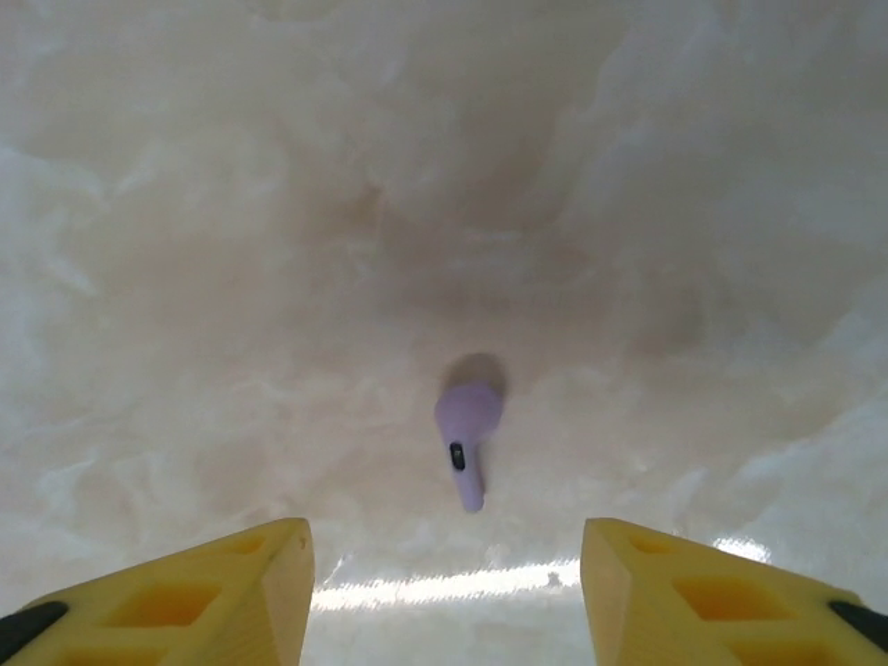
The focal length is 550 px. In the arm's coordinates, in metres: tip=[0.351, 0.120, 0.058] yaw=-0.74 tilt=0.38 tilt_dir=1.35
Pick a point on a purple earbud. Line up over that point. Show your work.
Purple earbud: at (469, 408)
Spot straight below the gripper: (479, 461)
Gap right in the picture ≈ -0.002 m
Gap up in the picture ≈ 0.014 m
Picture right, in the arm's axes = (cos(yaw), sin(yaw)) = (cos(-0.74), sin(-0.74)) = (0.738, -0.674)
Picture up, in the arm's axes = (-sin(yaw), cos(yaw)) = (0.674, 0.738)
Move = gap right × picture right + gap up × picture up = -0.002 × (0.738, -0.674) + 0.014 × (0.674, 0.738) = (0.008, 0.012) m
New position = tip + move = (0.351, 0.120) + (0.008, 0.012) = (0.359, 0.132) m
Length of the move = √(0.008² + 0.012²) = 0.014 m
Lined up to begin with (within 0.02 m)? 0.014 < 0.02, so yes
